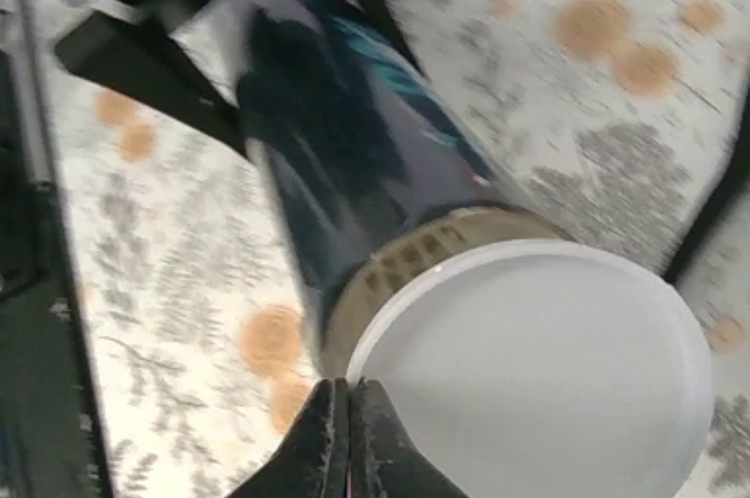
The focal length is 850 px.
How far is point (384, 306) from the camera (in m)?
0.140
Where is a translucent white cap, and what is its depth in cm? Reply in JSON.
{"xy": [534, 351], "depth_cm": 13.6}
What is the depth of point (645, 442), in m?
0.138
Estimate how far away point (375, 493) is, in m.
0.092
